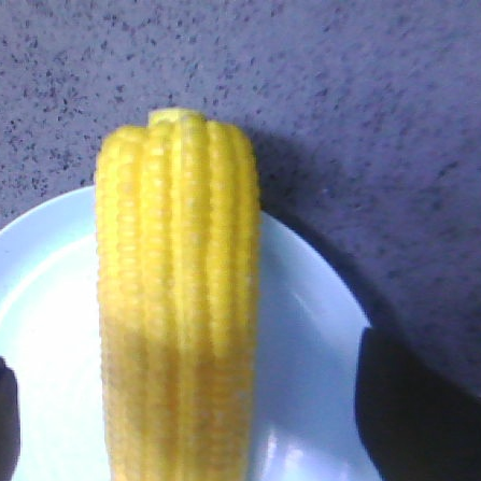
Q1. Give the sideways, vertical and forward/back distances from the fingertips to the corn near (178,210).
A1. left 0.2 inches, up 1.1 inches, forward 1.7 inches

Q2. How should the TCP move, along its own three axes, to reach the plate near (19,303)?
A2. left 2.8 inches, down 1.2 inches, forward 4.0 inches

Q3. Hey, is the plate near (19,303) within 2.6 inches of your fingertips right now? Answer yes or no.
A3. no

